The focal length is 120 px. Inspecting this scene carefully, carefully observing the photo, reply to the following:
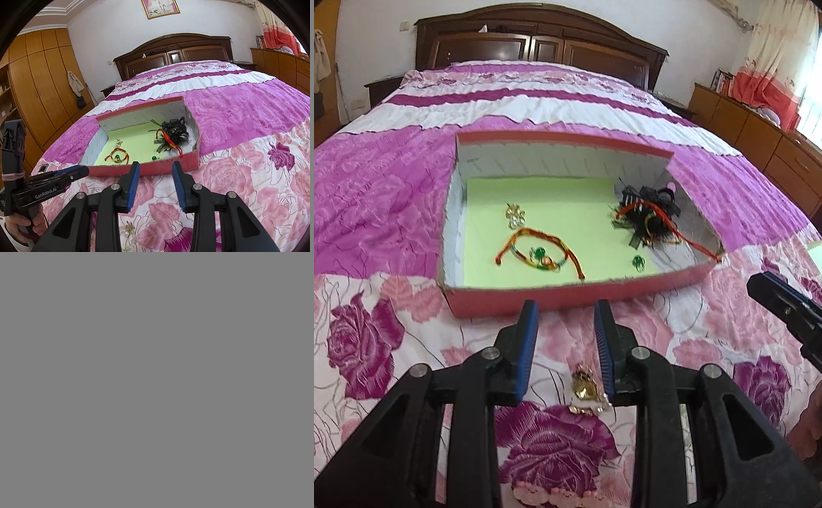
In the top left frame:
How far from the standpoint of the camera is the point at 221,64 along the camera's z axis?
1.09 m

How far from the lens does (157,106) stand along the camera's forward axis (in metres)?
0.30

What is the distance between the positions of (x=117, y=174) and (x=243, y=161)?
252 mm

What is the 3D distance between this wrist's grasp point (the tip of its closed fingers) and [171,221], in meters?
0.09

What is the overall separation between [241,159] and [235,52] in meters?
2.23

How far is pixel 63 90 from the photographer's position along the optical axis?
1.57m

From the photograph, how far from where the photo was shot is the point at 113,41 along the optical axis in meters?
1.54

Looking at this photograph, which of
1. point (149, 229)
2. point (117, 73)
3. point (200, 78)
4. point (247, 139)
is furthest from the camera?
point (117, 73)

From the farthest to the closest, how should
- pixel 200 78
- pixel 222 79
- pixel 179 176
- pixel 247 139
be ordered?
pixel 200 78
pixel 222 79
pixel 247 139
pixel 179 176

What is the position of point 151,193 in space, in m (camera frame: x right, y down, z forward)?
(-0.007, 0.103, 0.192)

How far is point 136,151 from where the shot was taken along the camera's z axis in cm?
29.4

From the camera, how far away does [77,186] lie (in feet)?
0.78

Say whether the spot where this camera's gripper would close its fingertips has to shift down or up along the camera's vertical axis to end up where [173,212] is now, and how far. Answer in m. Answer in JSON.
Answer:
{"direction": "down", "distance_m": 0.081}

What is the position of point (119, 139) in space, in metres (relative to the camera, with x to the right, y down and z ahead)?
(-0.111, 0.014, 0.354)

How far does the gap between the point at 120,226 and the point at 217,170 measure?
19.2 cm

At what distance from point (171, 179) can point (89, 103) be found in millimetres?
2569

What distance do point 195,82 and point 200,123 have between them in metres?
0.46

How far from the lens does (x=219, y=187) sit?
0.512 feet

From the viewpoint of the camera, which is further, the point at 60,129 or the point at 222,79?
the point at 60,129

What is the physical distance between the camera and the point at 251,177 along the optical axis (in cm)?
13.9

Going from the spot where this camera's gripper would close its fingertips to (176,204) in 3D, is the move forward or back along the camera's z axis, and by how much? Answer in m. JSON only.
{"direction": "forward", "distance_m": 0.031}

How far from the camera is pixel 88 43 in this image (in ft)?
5.05

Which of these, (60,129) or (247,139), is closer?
(247,139)

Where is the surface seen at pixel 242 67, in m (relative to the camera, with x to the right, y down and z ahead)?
(1.316, -1.014, 1.226)

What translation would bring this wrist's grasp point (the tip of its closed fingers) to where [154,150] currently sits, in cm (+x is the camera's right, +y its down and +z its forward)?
(-0.2, -0.1, 14.8)

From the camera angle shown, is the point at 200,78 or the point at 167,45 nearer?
the point at 200,78

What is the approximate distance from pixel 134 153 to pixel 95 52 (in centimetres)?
242.0
